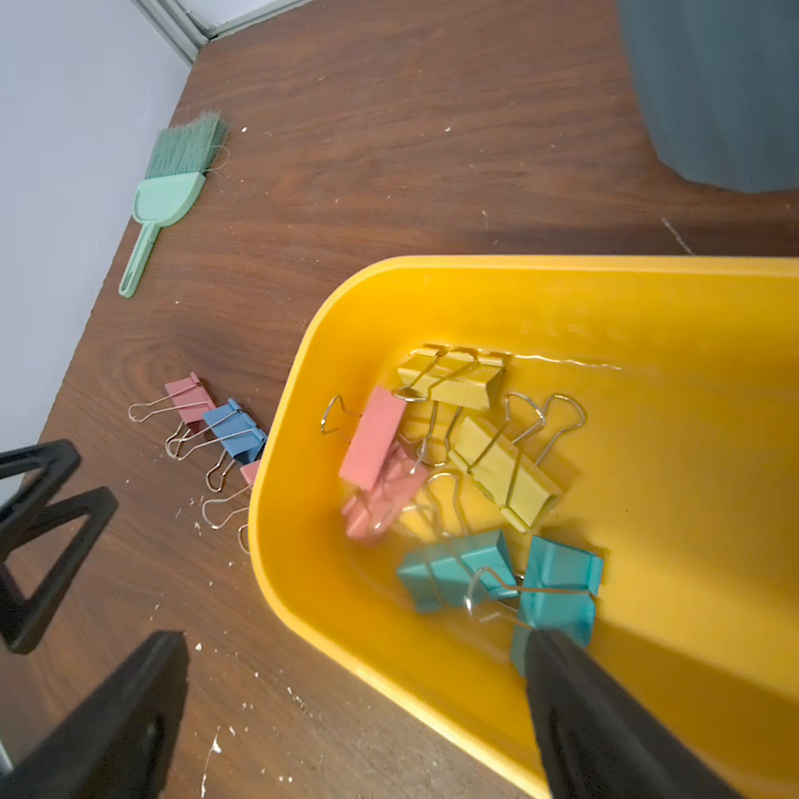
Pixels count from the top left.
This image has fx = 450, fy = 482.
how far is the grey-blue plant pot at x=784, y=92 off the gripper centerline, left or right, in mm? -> Right by 144 mm.
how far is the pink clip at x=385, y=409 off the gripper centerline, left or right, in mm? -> Right by 25 mm.
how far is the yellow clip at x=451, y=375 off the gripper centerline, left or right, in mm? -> Right by 59 mm.
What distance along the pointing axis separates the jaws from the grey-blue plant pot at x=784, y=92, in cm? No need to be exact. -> 11 cm.
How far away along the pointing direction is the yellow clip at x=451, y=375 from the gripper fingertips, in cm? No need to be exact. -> 16 cm.
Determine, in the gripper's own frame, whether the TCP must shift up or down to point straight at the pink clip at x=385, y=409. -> Down.
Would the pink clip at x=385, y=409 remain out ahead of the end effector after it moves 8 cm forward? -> Yep.
